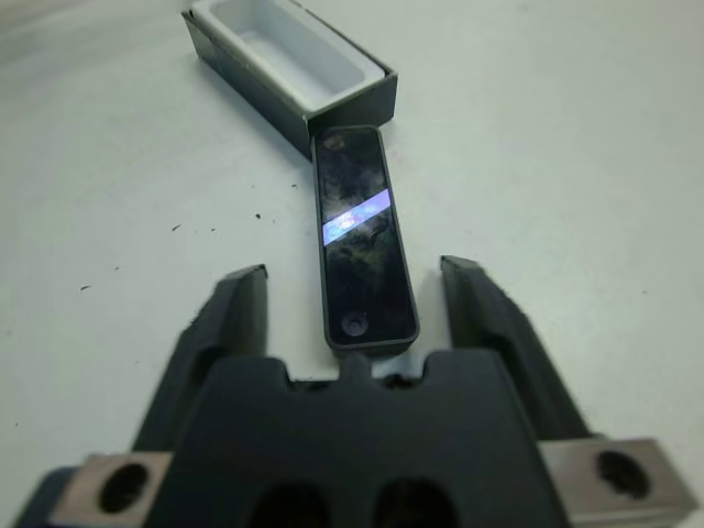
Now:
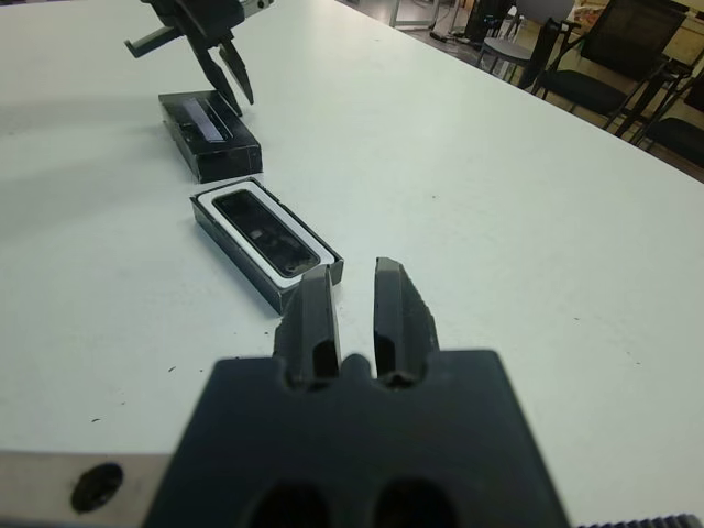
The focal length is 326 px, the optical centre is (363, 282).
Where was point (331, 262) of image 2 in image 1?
[379, 78]
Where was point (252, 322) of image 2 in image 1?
[274, 173]
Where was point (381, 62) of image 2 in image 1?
out of view
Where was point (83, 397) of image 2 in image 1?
[71, 264]
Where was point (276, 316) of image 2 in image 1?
[304, 163]
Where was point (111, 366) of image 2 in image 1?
[102, 228]
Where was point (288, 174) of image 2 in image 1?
out of view
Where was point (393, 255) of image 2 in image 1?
[468, 83]
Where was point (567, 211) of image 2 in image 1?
out of view
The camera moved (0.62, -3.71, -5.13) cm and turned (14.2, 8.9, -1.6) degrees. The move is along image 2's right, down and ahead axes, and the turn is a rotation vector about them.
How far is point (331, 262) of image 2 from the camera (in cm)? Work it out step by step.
Same point in image 1: (379, 78)
Lens distortion: small
Corrected for the turn = (379, 78) rotated by (-14.2, -8.9, 1.6) degrees = (333, 177)
Shift in y = 177 − 262 = -85 px
Pixels from centre = 177 − 282 = -105 px
Depth = (focal length × move down − pixels from centre × move ahead) / shift = (326 × (-3.71) − (-105) × (-5.13)) / (-85) = (-1209.46 − 538.65) / (-85) = -1748.11 / (-85) = 20.6 cm
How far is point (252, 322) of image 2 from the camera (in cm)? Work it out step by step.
Same point in image 1: (274, 173)
Lens distortion: small
Corrected for the turn = (274, 173) rotated by (-14.2, -8.9, 1.6) degrees = (225, 251)
Shift in y = 251 − 322 = -71 px
Pixels from centre = 251 − 282 = -31 px
Depth = (focal length × move down − pixels from centre × move ahead) / shift = (326 × (-3.71) − (-31) × (-5.13)) / (-71) = (-1209.46 − 159.03) / (-71) = -1368.49 / (-71) = 19.3 cm
